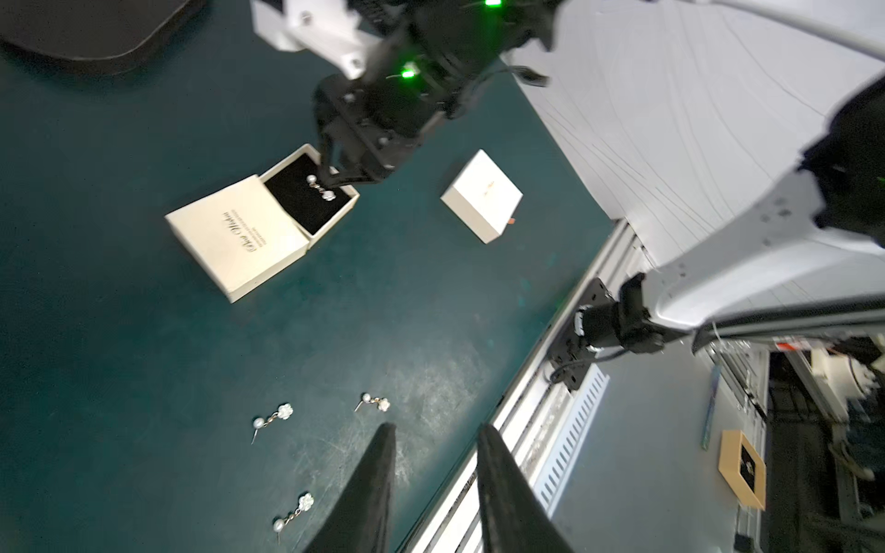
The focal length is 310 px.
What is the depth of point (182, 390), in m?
0.249
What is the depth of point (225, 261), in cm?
25.7
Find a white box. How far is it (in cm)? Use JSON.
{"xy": [480, 197], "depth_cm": 42.6}
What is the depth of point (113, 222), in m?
0.257
